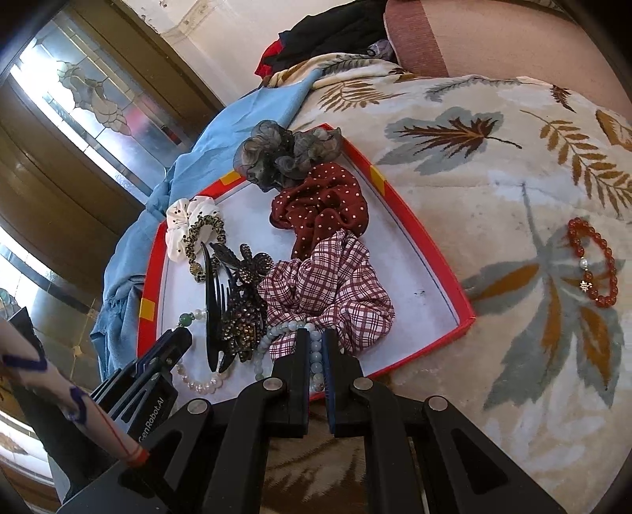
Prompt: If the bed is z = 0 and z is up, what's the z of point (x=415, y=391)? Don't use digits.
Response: Zero inches

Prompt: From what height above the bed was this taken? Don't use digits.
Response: Six inches

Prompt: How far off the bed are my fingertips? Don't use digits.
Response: One inch

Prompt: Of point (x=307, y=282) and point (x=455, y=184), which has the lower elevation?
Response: Point (x=455, y=184)

